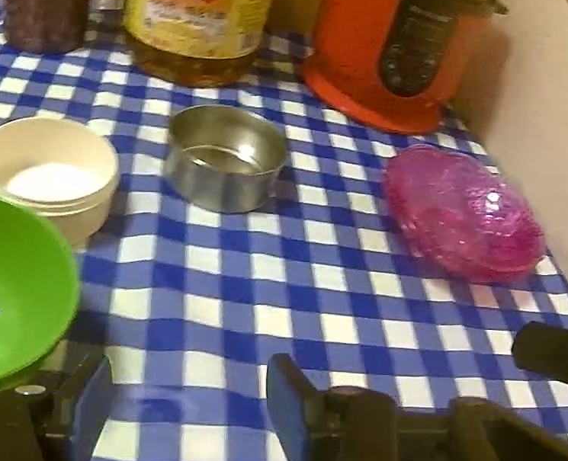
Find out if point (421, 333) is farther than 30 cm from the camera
Yes.
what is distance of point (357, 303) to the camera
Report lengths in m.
~0.473 m.
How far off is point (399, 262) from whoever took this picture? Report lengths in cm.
~53.1 cm.
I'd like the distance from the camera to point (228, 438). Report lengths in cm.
~34.3 cm.
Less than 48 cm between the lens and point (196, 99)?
No.
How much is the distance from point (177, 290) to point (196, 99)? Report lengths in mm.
~297 mm.
